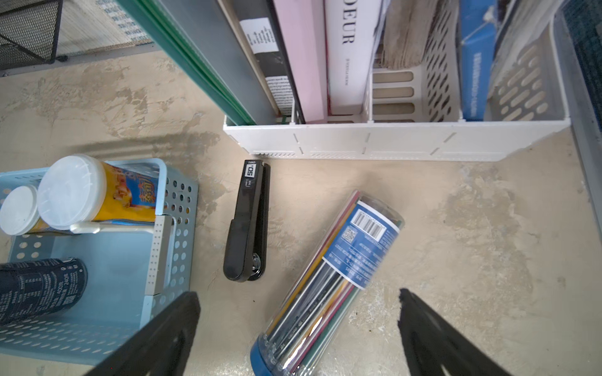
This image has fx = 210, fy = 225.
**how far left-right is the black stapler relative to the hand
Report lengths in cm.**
Left: 6.1 cm

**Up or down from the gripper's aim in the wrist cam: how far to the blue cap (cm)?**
Down: 15.9 cm

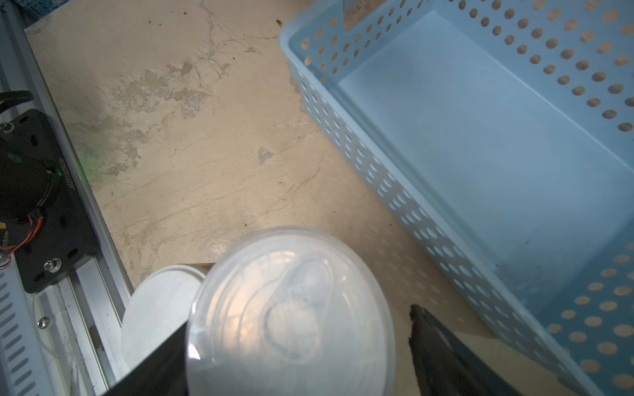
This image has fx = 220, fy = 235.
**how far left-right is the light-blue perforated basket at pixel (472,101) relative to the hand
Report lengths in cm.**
Right: 16.6 cm

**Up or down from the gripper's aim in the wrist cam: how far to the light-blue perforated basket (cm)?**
Up: 6.7 cm

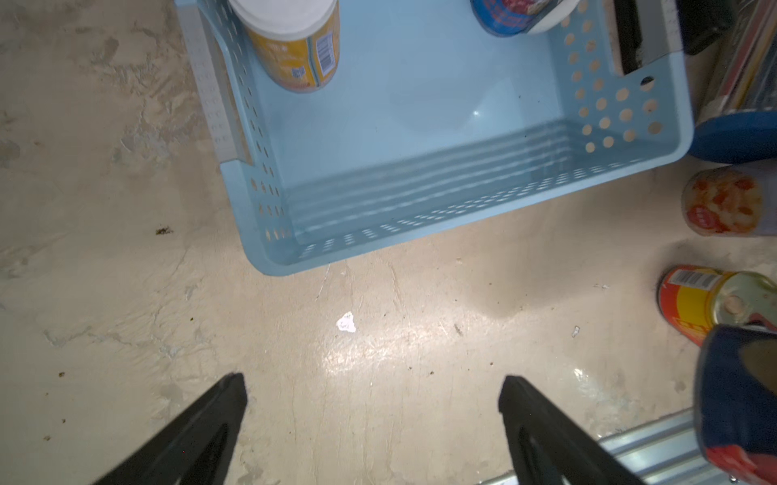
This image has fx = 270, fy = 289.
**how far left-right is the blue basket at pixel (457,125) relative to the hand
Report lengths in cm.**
Right: 7.1 cm

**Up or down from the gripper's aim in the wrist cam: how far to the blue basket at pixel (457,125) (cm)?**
Up: 6.1 cm

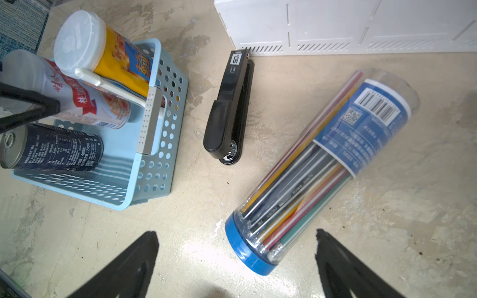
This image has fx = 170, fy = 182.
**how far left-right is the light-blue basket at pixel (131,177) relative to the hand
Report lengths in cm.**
Left: 12.5 cm

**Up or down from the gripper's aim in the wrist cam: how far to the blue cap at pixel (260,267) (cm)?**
Down: 7.7 cm

